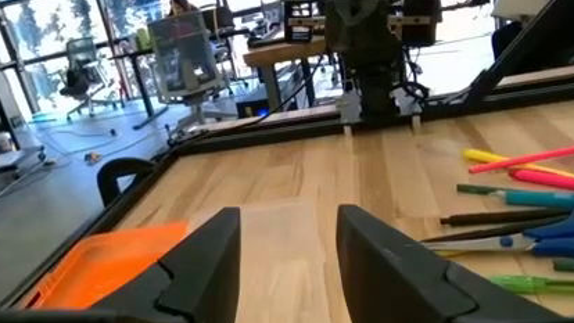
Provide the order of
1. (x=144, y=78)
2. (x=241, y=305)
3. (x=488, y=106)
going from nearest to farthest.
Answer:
(x=241, y=305), (x=488, y=106), (x=144, y=78)

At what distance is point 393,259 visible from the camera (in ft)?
0.25

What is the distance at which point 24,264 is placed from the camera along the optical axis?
90.92 inches

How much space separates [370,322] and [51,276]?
437 mm

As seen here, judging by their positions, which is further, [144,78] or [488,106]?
[144,78]

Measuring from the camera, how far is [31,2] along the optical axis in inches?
175.17

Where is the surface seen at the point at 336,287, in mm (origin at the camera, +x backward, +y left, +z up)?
(-386, -41, -106)

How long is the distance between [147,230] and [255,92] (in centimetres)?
261.7

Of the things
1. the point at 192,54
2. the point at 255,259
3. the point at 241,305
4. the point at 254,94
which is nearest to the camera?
the point at 241,305

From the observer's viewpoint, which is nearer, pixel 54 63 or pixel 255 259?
pixel 255 259

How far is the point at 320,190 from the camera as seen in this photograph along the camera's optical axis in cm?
56.7

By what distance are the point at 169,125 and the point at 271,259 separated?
355.5cm

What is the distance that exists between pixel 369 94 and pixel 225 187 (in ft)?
0.93

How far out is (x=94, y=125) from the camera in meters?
4.33

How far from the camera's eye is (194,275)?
0.07m

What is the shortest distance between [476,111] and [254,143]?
0.36m

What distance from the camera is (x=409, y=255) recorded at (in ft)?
0.26

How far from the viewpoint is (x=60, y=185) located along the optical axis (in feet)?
11.07

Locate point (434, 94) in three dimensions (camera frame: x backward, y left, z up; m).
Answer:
(-0.764, -0.243, 0.111)

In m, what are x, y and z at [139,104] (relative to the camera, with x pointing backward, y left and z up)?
(-4.655, 1.575, 0.605)

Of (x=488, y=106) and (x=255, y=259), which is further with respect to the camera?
(x=488, y=106)

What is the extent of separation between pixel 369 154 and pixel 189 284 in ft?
1.94

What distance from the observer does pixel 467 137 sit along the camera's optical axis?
632 millimetres
